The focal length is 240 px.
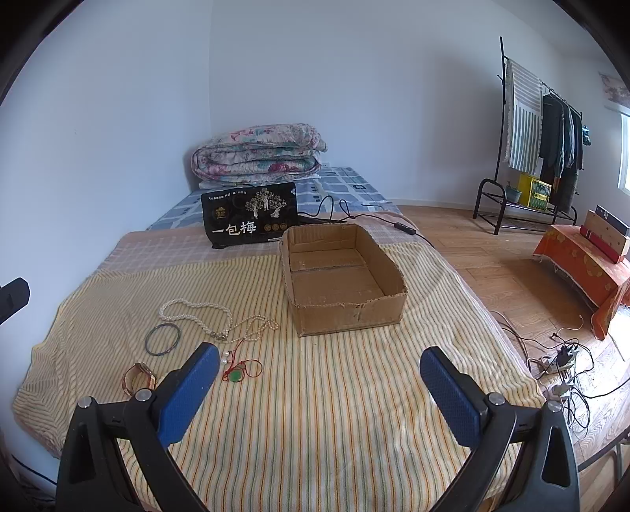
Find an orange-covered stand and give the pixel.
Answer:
[583,264]

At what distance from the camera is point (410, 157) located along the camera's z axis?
1676mm

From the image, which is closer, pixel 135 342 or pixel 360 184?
pixel 135 342

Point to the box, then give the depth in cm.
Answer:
(343, 276), 46.4 cm

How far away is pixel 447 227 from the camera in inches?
60.37

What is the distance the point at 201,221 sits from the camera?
779 millimetres

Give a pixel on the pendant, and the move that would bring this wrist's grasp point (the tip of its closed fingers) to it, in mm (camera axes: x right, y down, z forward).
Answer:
(236, 376), offset (-107, 98, 158)

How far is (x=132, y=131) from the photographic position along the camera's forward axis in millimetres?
596

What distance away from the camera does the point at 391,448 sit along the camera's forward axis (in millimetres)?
205

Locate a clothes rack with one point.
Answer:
(540,150)

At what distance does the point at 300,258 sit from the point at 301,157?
0.907 m

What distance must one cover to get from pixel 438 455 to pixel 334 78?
6.393ft

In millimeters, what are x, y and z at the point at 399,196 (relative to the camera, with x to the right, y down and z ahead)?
(686, -652, 1873)

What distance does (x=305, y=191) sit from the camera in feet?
3.472

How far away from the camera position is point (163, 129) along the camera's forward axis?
81.6cm

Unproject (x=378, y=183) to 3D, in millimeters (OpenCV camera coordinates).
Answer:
(486, -729, 1797)

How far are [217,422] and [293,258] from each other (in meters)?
0.361

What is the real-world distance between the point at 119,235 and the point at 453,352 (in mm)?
985

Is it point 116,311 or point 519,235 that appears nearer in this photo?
point 116,311

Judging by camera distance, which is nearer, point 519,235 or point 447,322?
point 447,322

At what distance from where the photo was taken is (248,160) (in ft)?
3.848
